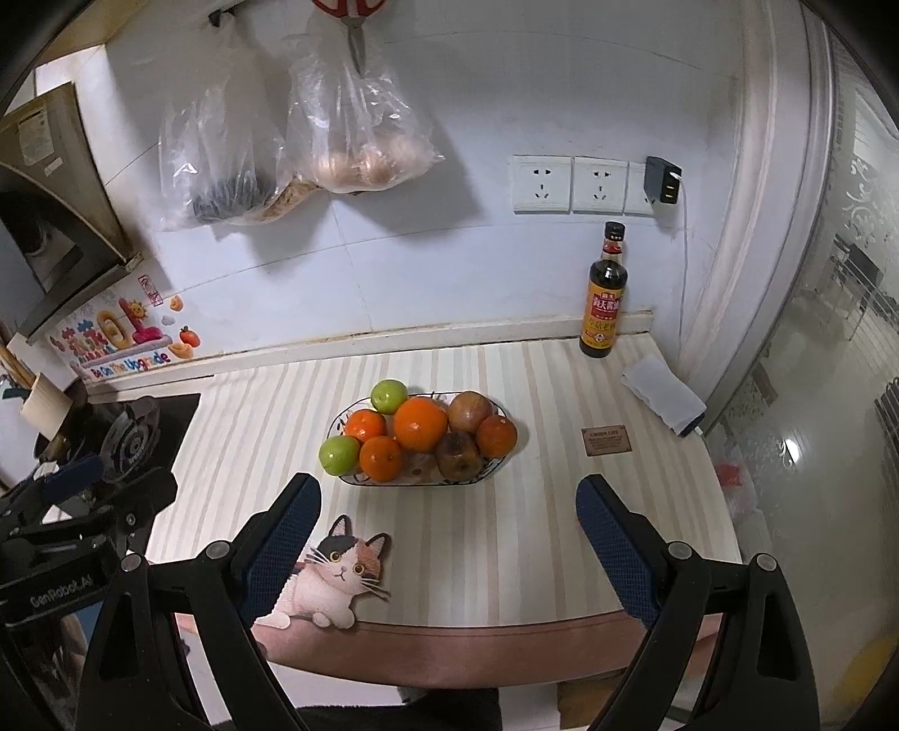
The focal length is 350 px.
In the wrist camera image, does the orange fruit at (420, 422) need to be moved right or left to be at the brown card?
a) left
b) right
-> b
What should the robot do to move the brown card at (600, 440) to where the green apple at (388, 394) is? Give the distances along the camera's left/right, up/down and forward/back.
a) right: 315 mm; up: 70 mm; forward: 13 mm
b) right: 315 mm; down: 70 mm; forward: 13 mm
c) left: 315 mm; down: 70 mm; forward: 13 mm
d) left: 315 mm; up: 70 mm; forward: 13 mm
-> d
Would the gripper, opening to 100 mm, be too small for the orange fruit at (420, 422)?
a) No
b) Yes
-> a
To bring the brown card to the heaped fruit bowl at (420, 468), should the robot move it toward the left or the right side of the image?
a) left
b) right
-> a
